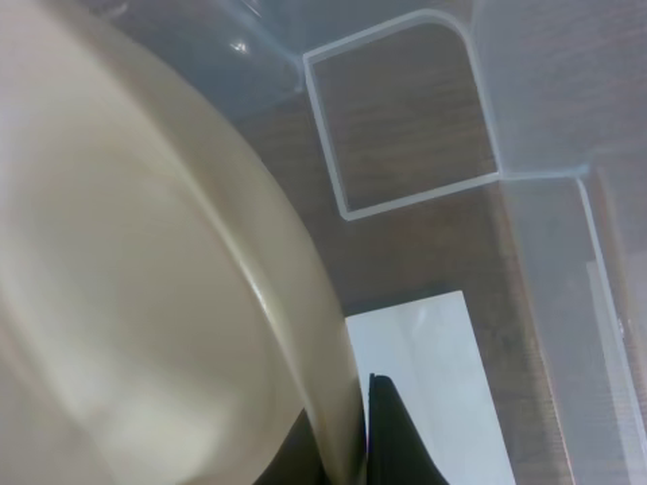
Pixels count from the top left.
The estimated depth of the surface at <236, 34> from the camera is twenty-one centimetres.
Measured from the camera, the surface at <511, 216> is eighteen centimetres away.
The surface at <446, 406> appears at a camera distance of nineteen centimetres.
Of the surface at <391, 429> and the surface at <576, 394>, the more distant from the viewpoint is the surface at <576, 394>.
